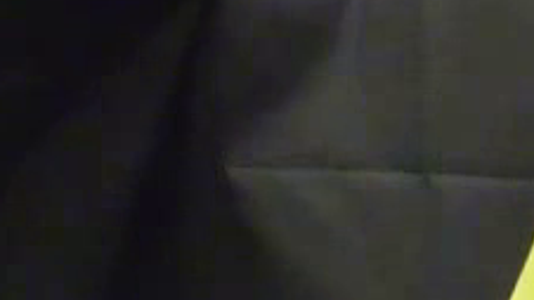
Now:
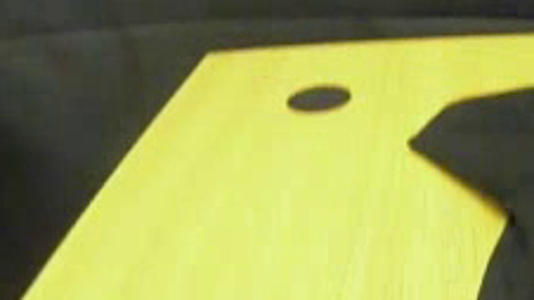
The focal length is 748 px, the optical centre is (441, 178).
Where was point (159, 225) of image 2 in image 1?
out of view
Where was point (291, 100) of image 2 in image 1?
out of view
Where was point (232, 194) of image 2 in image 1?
out of view
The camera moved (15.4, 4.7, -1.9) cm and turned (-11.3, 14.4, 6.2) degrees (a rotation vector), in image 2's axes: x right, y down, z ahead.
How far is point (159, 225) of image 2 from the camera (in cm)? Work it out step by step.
Match in image 1: out of view, so can't triangulate
Depth by eye ≈ 42.9 cm
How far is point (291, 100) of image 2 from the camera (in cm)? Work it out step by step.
Match in image 1: out of view, so can't triangulate
Depth by eye ≈ 59.3 cm
